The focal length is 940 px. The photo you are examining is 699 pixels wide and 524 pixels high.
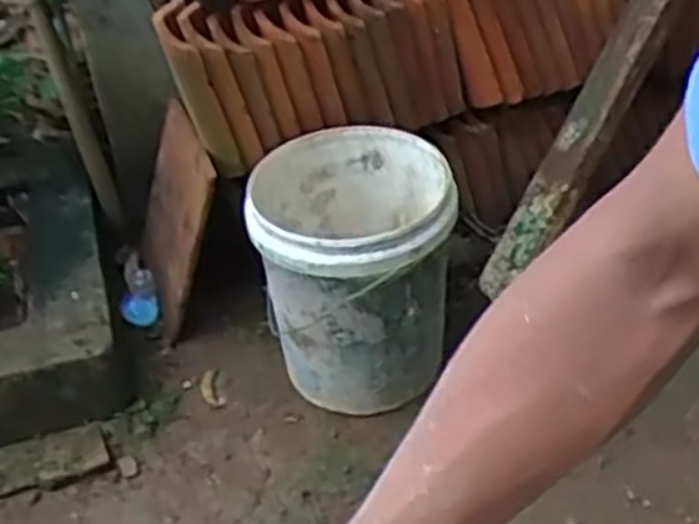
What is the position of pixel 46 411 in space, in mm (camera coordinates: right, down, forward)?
(-476, 235, 1484)

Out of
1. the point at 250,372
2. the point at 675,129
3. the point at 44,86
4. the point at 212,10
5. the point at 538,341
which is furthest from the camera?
the point at 44,86

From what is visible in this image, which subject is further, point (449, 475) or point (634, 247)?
point (449, 475)

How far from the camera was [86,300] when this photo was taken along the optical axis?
154.2 centimetres

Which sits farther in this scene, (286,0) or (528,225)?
(528,225)

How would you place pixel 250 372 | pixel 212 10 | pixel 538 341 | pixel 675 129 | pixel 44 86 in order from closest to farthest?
pixel 675 129, pixel 538 341, pixel 212 10, pixel 250 372, pixel 44 86

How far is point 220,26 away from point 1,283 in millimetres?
580

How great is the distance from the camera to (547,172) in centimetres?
163.2

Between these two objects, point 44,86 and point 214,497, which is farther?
point 44,86

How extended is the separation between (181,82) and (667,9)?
0.832 metres

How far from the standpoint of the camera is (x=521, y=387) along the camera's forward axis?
0.405 m

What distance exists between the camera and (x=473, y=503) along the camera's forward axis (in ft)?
1.382

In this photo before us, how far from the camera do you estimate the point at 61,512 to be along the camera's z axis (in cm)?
139.9

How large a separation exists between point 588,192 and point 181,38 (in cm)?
75.0

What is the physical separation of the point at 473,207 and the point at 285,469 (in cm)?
63.2

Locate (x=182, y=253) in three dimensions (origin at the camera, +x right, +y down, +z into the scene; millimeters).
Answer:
(-265, -13, 1497)

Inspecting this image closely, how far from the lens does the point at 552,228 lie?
1.654 metres

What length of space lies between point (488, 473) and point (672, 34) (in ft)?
4.585

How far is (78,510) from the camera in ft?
4.593

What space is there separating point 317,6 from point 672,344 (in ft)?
3.729

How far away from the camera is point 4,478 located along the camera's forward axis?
4.745ft

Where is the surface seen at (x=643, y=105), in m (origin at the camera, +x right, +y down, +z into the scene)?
(0.512, -0.273, 1.632)

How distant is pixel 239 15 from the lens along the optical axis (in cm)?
141.0
